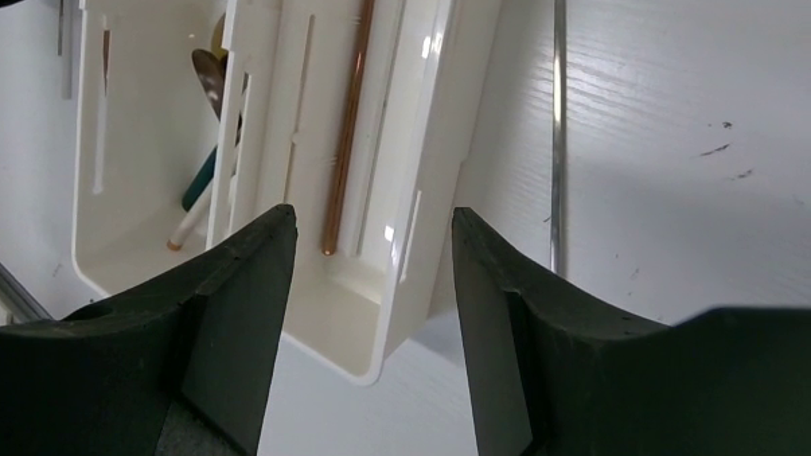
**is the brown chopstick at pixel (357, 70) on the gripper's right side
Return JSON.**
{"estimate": false}

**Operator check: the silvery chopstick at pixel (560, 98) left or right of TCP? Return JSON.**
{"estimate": "right"}

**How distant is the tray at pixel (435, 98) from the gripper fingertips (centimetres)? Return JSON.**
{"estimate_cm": 9.4}

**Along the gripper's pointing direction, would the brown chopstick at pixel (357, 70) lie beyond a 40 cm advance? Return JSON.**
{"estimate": false}

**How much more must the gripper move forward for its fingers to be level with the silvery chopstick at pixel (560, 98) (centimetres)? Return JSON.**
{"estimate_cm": 10.4}

